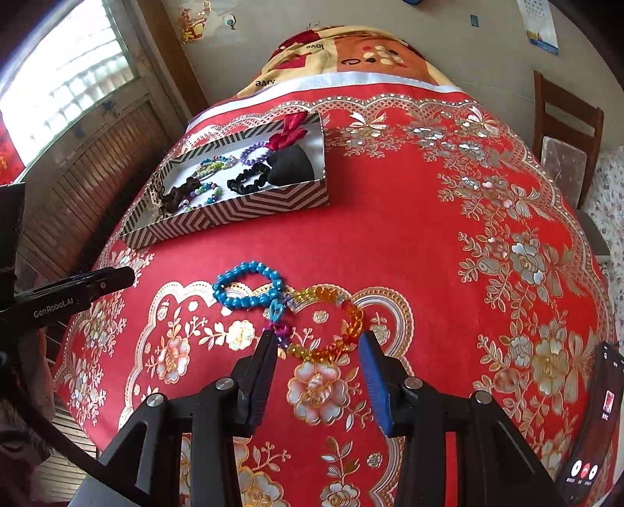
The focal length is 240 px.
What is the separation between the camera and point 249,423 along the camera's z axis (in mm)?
65

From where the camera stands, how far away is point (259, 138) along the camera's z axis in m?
0.39

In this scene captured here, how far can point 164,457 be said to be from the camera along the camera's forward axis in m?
0.05

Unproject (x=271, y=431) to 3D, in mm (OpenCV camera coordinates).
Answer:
(-32, 114, 149)

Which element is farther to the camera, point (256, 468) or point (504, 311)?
point (504, 311)

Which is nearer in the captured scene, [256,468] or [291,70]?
[256,468]

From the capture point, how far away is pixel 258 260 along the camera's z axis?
0.24 metres

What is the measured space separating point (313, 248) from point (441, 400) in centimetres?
18.4

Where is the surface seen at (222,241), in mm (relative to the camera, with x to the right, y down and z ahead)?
(-107, -41, 266)

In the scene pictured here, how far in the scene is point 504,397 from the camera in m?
0.12

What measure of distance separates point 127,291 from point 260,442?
0.28m

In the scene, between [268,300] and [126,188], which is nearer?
[268,300]

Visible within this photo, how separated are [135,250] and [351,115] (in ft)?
1.49

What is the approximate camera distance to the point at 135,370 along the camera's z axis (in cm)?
19.9

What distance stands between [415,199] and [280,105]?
1.242ft

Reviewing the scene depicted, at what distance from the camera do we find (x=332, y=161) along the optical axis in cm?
31.0

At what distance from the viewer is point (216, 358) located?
189 mm
